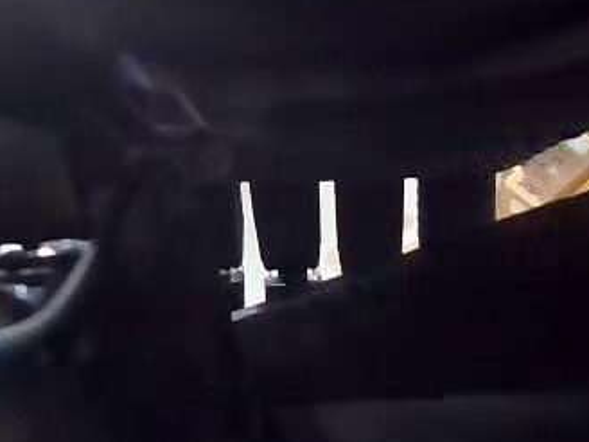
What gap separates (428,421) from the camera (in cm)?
8.7

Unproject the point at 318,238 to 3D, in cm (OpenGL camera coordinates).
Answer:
(0.5, -0.4, -11.1)

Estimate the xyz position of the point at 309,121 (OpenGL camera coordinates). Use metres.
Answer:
(0.002, 0.011, -0.062)

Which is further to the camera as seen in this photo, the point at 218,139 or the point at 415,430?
the point at 415,430

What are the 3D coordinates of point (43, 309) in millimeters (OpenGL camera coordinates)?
(-23, -8, -49)

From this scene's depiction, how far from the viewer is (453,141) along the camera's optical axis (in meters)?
0.067

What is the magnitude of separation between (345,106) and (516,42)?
1.7cm

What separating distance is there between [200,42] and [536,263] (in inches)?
2.29

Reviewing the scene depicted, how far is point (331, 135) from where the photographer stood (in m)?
0.065

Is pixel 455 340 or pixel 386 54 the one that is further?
pixel 455 340

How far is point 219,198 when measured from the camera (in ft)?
0.234

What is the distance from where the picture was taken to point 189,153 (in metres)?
0.062

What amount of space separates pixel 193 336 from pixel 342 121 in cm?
3.1

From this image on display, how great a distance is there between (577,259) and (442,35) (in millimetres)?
44

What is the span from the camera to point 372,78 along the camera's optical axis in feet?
0.190

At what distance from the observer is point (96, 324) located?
0.052 metres

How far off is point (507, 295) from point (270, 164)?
0.043 m

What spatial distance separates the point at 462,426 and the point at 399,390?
1.1 centimetres

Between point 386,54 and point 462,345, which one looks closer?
point 386,54

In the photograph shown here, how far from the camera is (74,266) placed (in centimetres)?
5.2

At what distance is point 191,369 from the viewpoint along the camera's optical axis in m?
0.063
